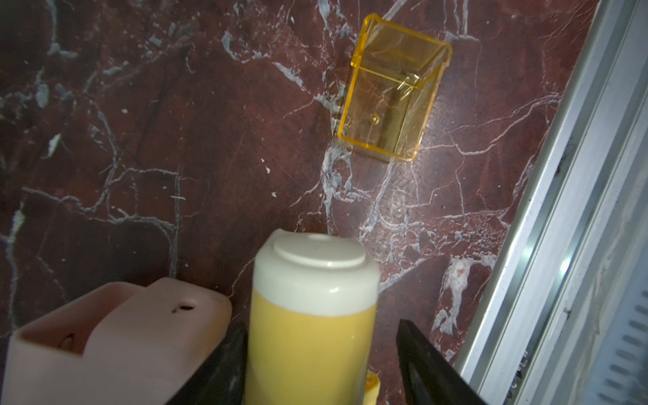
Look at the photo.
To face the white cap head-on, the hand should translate 0.2 cm to the left and 4.0 cm up.
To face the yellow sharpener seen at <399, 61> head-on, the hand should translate 4.7 cm to the right and 9.7 cm up.
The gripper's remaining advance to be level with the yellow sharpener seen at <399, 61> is 10.1 cm.
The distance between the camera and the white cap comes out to 6.7 cm.
